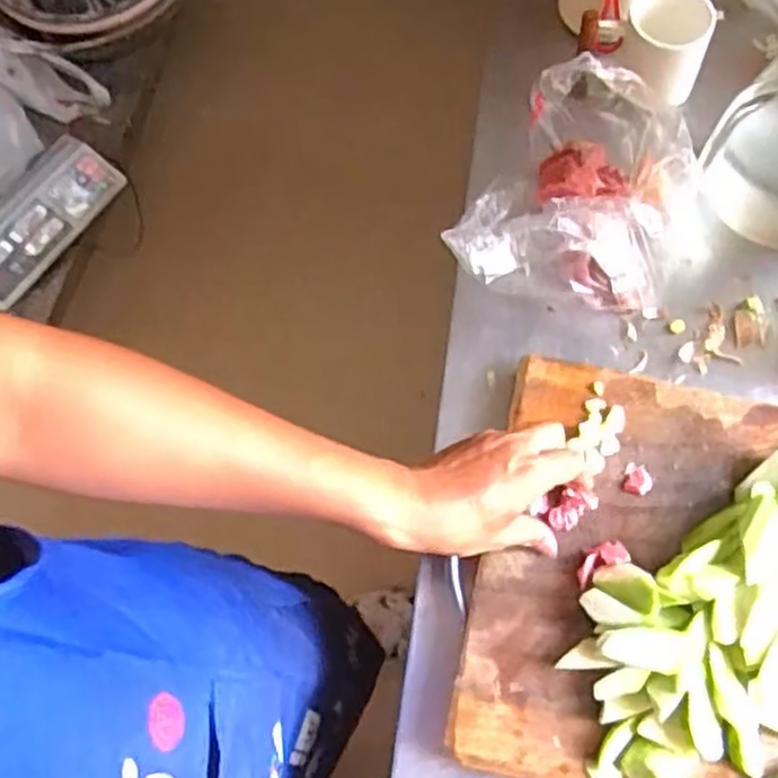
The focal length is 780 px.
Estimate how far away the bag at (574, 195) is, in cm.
67.8
